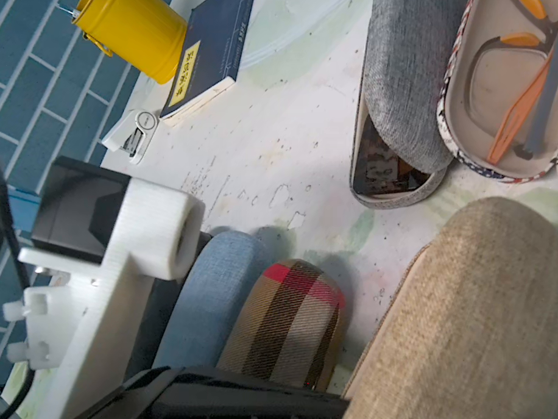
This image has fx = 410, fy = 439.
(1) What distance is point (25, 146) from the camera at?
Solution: 0.756 metres
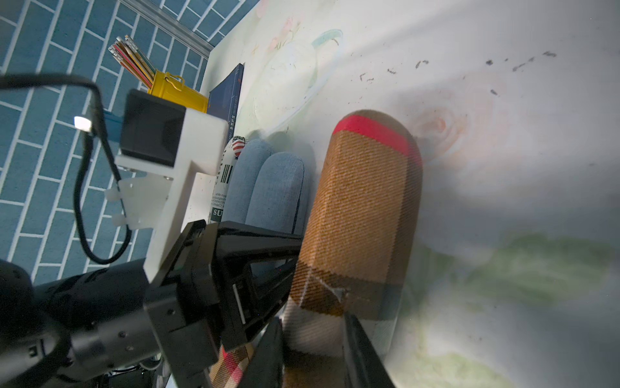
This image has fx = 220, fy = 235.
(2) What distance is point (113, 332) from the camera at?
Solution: 0.118 metres
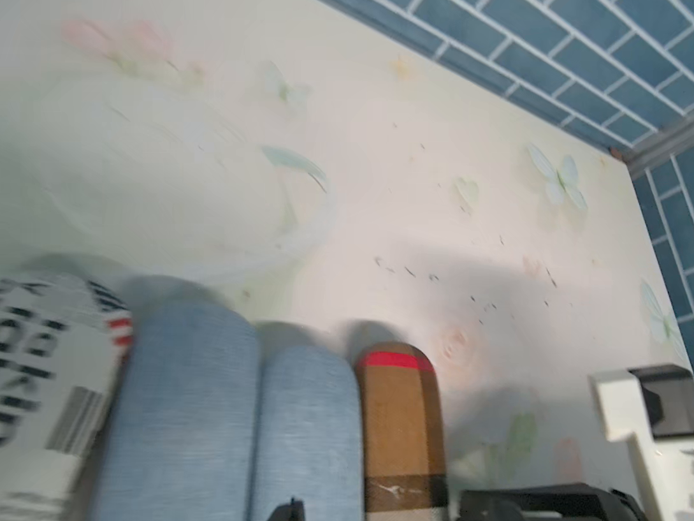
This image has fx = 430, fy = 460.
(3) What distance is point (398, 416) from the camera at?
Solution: 0.257 metres
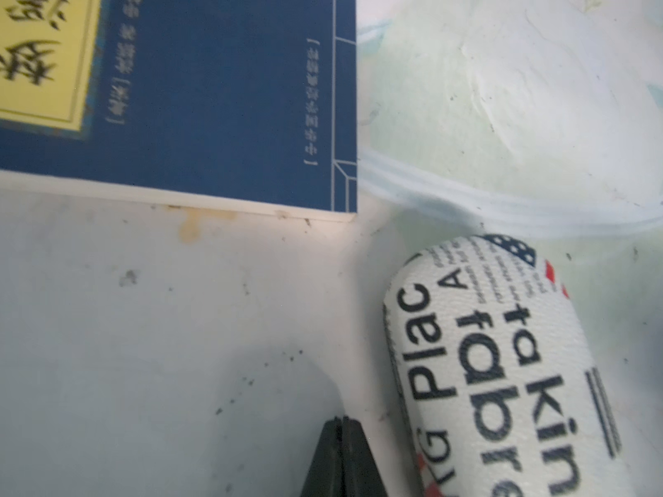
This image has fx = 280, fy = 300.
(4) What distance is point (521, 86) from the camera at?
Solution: 0.145 metres
